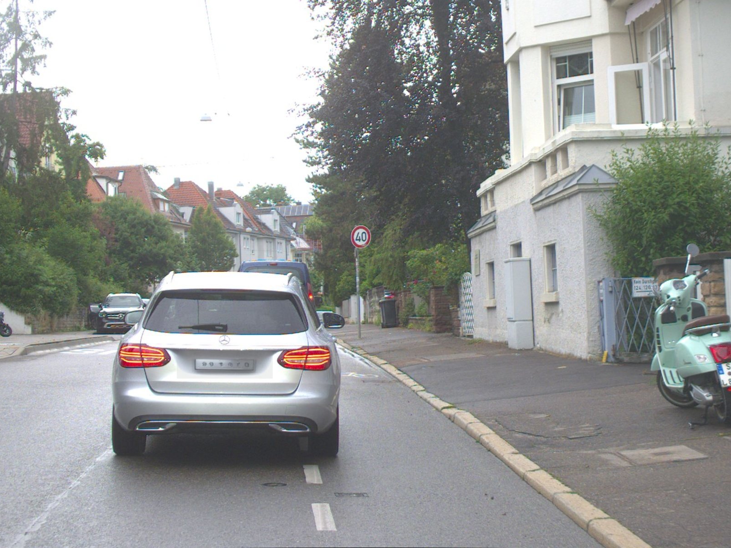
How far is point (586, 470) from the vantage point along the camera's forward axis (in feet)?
36.7

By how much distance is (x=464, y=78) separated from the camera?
110ft

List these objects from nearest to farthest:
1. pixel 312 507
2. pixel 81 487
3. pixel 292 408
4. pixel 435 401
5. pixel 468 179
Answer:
pixel 312 507 → pixel 81 487 → pixel 292 408 → pixel 435 401 → pixel 468 179

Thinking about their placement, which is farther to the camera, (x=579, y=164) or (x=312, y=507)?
(x=579, y=164)

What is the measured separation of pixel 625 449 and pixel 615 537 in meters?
3.86

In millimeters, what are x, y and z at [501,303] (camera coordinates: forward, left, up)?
(29229, -2539, -546)

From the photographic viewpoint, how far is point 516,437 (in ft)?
43.8

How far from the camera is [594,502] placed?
31.8ft

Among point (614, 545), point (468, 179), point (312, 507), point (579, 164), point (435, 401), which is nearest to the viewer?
point (614, 545)

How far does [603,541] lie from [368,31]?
30.1 m

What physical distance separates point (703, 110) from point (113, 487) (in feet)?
44.2

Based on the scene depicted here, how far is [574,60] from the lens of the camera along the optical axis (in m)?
27.2

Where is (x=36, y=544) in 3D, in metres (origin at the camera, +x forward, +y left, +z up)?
(8.46, 1.78, -1.45)

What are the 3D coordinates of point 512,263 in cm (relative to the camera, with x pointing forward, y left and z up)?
(2813, -265, 18)

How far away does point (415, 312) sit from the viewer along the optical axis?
4787 cm

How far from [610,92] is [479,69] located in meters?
8.84

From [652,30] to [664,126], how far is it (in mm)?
3462

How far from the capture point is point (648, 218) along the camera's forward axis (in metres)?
20.0

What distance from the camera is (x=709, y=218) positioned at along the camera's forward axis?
19765mm

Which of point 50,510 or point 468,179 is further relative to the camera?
point 468,179

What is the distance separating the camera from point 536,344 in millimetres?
24519

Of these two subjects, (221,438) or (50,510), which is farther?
(221,438)

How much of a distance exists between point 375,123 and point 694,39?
1256 cm
